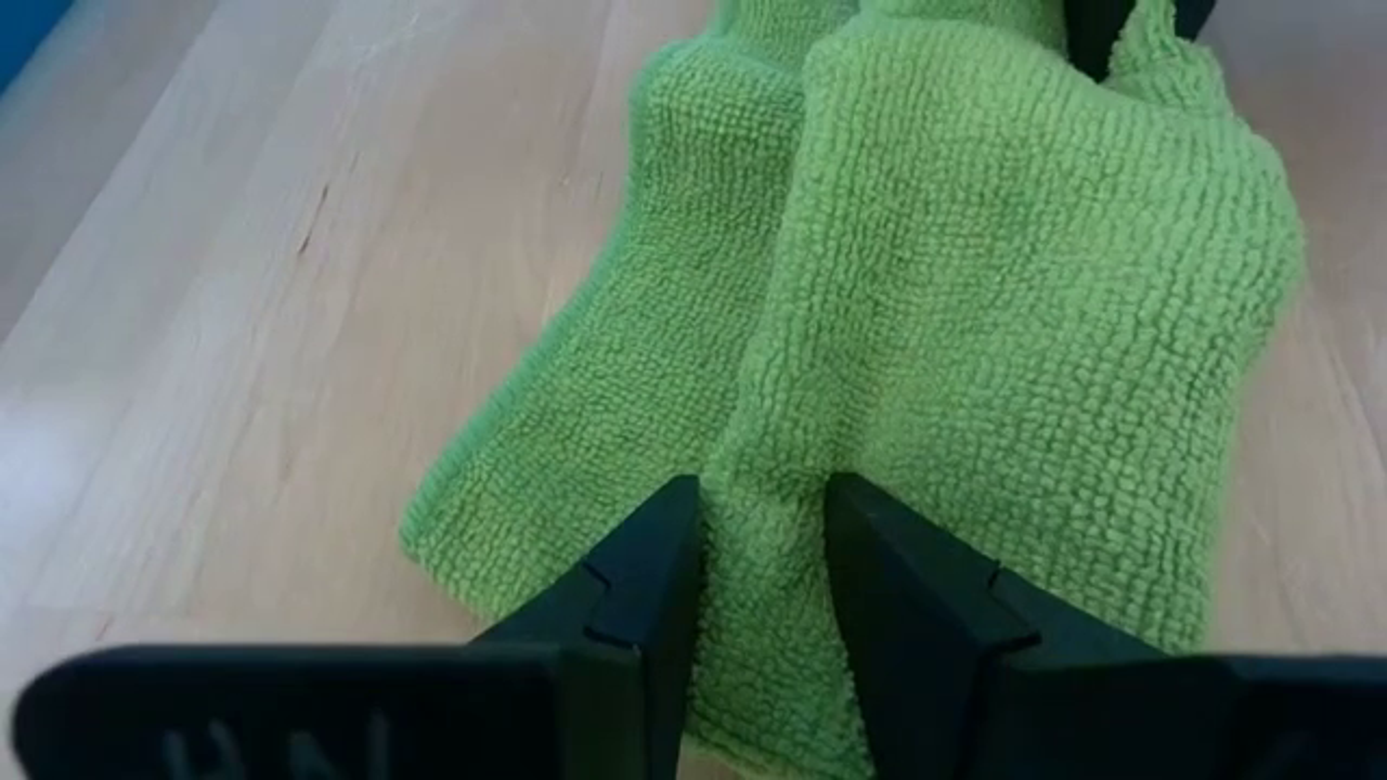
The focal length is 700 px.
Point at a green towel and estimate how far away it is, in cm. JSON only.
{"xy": [763, 503], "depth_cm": 10.5}
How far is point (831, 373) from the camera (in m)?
0.11
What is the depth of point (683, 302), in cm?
13.1
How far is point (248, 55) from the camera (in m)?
0.18
